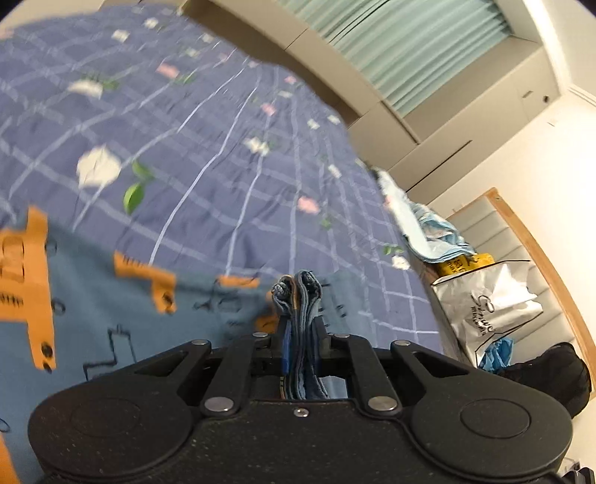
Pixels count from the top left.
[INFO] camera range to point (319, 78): 1.5 m
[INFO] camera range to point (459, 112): 1.6 m
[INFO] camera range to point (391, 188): 1.2 m
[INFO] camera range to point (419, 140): 1.8 m
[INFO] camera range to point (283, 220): 0.3 m
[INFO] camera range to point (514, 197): 1.6 m
